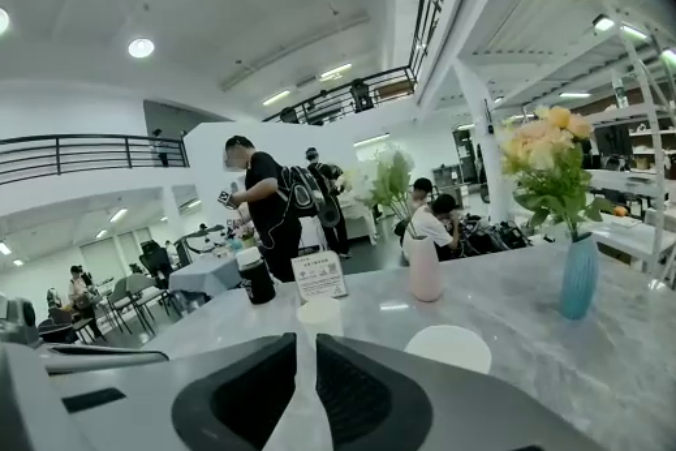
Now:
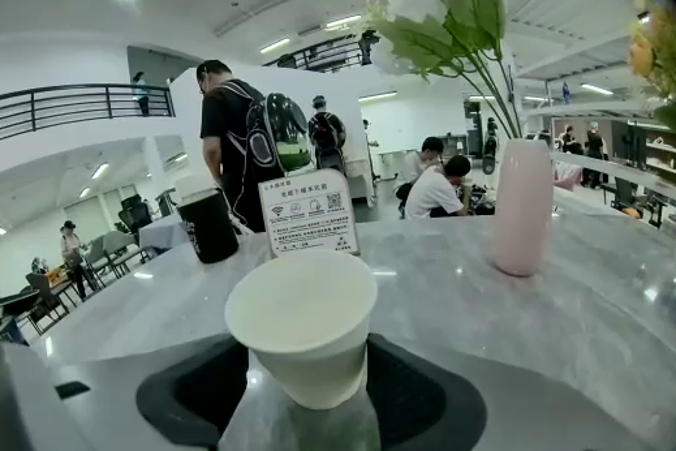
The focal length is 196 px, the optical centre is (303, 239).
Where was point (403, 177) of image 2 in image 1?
[399, 216]
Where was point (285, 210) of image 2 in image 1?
[306, 273]
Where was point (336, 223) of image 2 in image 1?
[334, 279]
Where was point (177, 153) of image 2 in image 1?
[190, 199]
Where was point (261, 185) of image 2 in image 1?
[292, 260]
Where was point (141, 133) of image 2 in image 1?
[159, 183]
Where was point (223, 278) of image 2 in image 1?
[269, 314]
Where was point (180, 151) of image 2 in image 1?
[193, 198]
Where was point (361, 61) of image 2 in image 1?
[354, 109]
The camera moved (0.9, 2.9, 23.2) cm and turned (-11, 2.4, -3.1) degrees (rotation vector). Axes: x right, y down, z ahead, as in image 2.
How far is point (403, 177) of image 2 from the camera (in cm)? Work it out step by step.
In image 1: (399, 216)
Lens distortion: too large to triangulate
Depth by eye ≈ 207.1 cm
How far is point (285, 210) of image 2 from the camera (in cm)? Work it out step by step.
In image 1: (306, 273)
Lens distortion: small
With the camera's turn undone = (306, 273) rotated by (11, -2.4, 3.1) degrees = (297, 235)
Shift in y = 235 - 210 = 25 px
Pixels from centre = 235 - 239 = -4 px
Depth = (focal length × move down - pixels from centre × move ahead) / shift = (196 × 2.9 - (-4) × 23.2) / 25 = (568.4 - (-92.8)) / 25 = 661.2 / 25 = 26.4 cm
